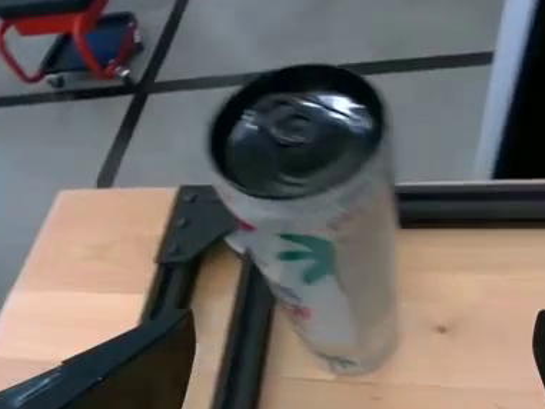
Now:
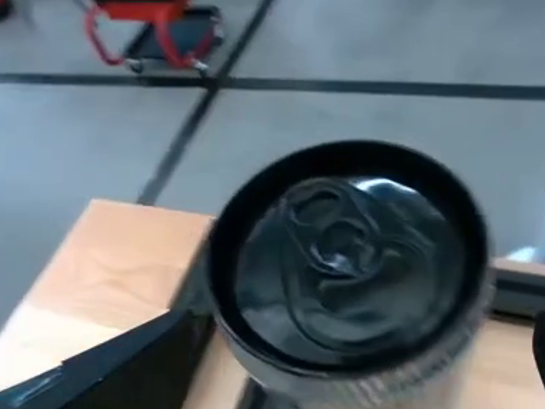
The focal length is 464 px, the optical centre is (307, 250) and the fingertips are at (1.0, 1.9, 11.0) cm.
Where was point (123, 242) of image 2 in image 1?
[97, 222]
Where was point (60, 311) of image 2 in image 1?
[50, 289]
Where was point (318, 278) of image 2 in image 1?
[282, 149]
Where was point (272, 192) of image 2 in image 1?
[243, 106]
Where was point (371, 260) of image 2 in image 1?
[316, 134]
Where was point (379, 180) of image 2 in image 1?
[318, 91]
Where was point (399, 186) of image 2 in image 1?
[332, 92]
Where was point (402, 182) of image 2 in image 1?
[334, 90]
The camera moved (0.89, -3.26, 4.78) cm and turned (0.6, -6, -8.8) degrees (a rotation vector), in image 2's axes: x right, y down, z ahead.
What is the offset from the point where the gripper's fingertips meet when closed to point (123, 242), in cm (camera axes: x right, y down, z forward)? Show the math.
Same point in image 1: (97, 222)
Lens distortion: small
With the camera's turn undone = (97, 222) rotated by (-0.6, 6, 8.8) degrees = (159, 201)
Disparity in y = 201 − 242 = -41 px
Pixels from centre = 201 − 250 = -49 px
Depth = (focal length × move down − pixels from centre × move ahead) ÷ disparity = (464 × (-3.26) − (-49) × 4.78) ÷ (-41) = (-1512.64 − (-234.22)) ÷ (-41) = -1278.42 ÷ (-41) = 31.2 cm
Right of the camera = (x − centre x) × depth ÷ focal length = (123 − 307) × 31.2 ÷ 464 = -12.4 cm
Down from the camera = (y − centre y) × depth ÷ focal length = (242 − 250) × 31.2 ÷ 464 = -0.5 cm
Offset = (right, down, depth) − fingertips = (-12.4, -0.5, 31.2) − (1.0, 1.9, 11.0) = (-13.4, -2.4, 20.2) cm
Between the fingers? no
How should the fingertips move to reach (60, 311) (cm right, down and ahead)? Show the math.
Same point in image 1: (50, 289)
Lens distortion: small
With the camera's turn undone = (50, 289) rotated by (-0.6, 6, 8.8) degrees = (107, 258)
Disparity in y = 258 − 311 = -53 px
Pixels from centre = 258 − 250 = 8 px
Depth = (focal length × move down − pixels from centre × move ahead) ÷ disparity = (464 × (-3.26) − 8 × 4.78) ÷ (-53) = (-1512.64 − 38.24) ÷ (-53) = -1550.88 ÷ (-53) = 29.3 cm
Right of the camera ≈ -15.8 cm
Down from the camera ≈ 3.8 cm
Offset = (right, down, depth) − fingertips = (-15.8, 3.8, 29.3) − (1.0, 1.9, 11.0) = (-16.8, 1.9, 18.3) cm
Between the fingers? no
